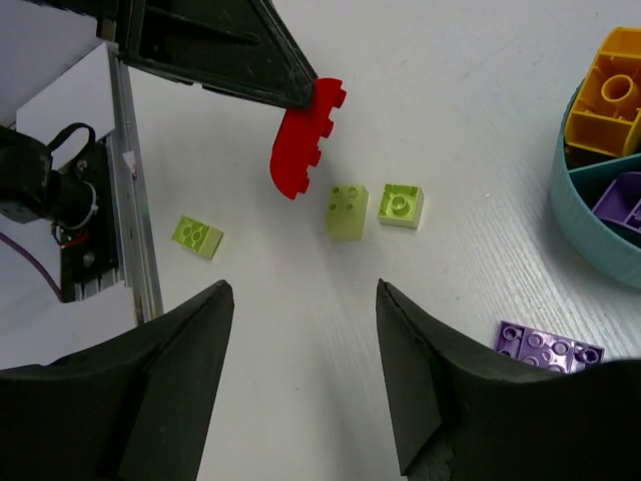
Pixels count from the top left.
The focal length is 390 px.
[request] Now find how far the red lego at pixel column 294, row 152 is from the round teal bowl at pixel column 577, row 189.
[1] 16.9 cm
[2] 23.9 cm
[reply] [1] 16.9 cm
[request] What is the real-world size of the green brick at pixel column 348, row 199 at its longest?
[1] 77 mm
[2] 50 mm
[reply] [2] 50 mm
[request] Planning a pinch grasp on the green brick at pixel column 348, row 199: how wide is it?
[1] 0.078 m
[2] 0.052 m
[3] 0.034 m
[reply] [3] 0.034 m
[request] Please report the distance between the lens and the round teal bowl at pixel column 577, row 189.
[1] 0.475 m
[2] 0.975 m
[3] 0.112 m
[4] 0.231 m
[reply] [4] 0.231 m
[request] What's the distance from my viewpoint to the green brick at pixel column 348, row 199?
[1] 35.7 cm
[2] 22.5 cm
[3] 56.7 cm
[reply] [1] 35.7 cm
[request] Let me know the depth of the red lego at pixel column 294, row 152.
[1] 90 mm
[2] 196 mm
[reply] [2] 196 mm
